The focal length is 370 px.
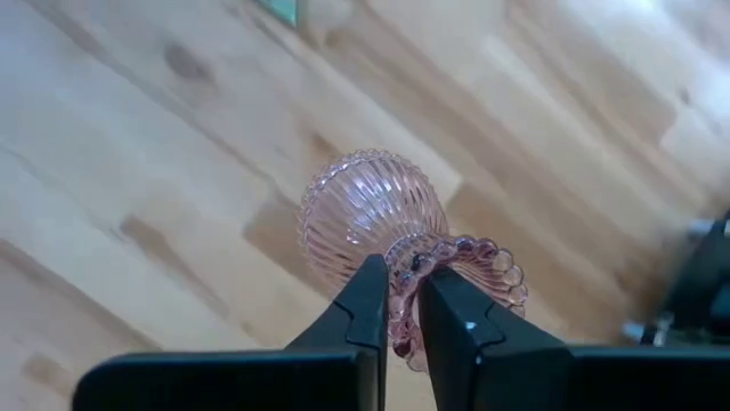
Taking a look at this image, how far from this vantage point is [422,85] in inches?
11.21

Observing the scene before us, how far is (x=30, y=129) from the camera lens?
23.4 cm

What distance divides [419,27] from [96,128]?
0.783 feet

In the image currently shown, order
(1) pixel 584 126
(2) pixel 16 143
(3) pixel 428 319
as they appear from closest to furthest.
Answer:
(3) pixel 428 319 < (2) pixel 16 143 < (1) pixel 584 126

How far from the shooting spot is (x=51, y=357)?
234 millimetres

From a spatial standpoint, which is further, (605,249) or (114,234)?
(605,249)

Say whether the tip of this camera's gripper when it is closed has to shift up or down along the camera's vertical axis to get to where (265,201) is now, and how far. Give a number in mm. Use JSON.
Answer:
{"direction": "up", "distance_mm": 21}

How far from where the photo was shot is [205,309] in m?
0.252

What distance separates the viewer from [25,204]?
0.233 metres

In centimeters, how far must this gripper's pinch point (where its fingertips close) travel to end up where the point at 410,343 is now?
2.1

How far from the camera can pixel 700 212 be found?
0.331 m

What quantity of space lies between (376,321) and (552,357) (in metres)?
0.033

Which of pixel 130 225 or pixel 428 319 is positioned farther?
pixel 130 225

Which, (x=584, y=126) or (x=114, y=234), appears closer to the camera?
(x=114, y=234)

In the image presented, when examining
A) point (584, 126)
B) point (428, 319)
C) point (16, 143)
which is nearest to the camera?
point (428, 319)

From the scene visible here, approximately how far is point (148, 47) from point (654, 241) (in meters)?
0.429

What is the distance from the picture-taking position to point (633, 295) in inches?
12.46

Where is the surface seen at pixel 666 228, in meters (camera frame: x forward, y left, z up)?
(0.324, -0.260, -0.021)

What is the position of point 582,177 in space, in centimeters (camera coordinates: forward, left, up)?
(30.9, -17.6, 2.4)

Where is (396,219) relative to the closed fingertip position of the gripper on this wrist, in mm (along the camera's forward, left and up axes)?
(35, 1, 13)

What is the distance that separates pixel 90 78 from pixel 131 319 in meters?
0.161

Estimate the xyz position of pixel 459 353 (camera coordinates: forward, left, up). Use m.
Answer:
(0.066, -0.015, -0.026)

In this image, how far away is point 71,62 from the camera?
23.9cm

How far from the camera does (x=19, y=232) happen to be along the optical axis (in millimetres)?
232

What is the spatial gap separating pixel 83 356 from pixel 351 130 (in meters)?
0.233

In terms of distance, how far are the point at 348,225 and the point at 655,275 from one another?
31.1 cm

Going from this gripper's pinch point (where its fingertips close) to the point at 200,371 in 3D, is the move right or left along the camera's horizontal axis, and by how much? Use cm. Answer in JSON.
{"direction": "left", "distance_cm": 2.7}
